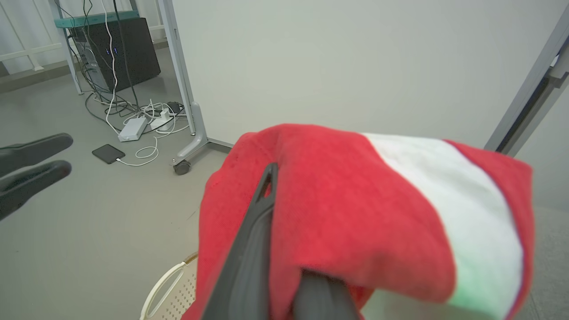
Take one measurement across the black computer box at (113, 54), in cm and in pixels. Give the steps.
Physical size: about 57.7 cm
Edges: (82, 62), (153, 45)
Apparent size = sqrt((153 - 82)^2 + (62 - 45)^2) = 73 px
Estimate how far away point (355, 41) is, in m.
0.528
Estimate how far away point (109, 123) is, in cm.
122.1
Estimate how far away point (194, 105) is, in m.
0.873
